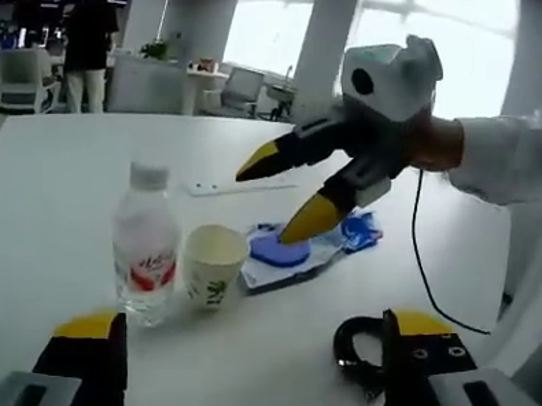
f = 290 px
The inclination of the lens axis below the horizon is 26°.
